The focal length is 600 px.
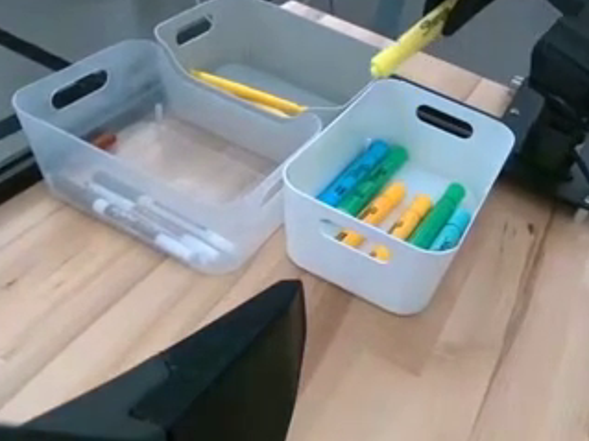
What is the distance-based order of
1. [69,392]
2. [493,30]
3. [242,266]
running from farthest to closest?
[493,30]
[242,266]
[69,392]

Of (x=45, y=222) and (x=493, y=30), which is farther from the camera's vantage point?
(x=493, y=30)

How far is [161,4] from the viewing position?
8.365 feet

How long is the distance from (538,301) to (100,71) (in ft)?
1.343

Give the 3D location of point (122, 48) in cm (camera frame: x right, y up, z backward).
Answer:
(-14.1, 14.5, -53.2)

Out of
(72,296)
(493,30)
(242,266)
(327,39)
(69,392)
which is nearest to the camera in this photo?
(69,392)

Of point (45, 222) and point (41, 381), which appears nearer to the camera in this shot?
point (41, 381)

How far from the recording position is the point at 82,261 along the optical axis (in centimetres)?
46.6

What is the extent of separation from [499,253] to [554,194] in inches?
3.93

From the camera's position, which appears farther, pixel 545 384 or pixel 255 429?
pixel 545 384

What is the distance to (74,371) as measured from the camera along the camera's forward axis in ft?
1.319

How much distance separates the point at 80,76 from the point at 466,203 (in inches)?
13.35

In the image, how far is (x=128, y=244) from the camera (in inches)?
18.95

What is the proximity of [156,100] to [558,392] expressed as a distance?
0.433 metres

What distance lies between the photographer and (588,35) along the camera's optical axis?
0.475 metres

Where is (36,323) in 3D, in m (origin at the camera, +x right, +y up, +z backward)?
(-0.164, -0.067, -0.425)

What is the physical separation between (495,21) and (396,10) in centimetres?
90.3

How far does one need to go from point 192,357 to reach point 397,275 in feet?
1.157

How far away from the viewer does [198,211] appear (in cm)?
43.1

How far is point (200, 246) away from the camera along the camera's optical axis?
465 millimetres

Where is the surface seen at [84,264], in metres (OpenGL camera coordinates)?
(-0.147, -0.031, -0.463)

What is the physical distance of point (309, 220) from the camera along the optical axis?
0.435 metres

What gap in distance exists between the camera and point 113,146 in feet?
1.831
